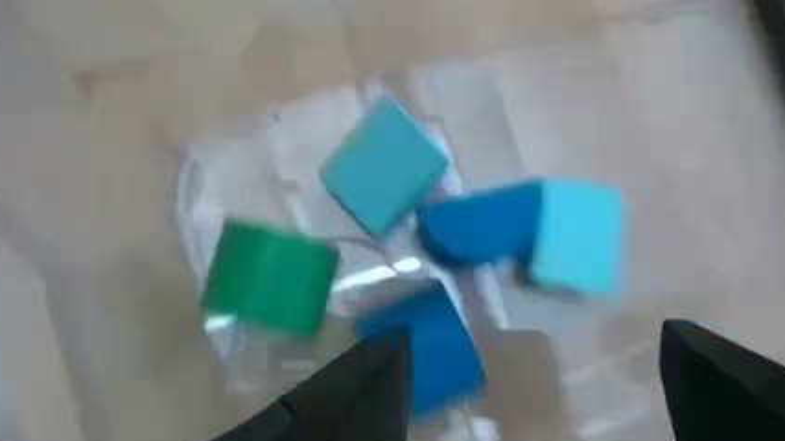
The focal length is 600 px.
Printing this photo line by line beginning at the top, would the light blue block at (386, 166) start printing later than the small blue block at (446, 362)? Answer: no
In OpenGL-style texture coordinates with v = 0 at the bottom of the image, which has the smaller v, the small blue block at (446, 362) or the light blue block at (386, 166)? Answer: the small blue block
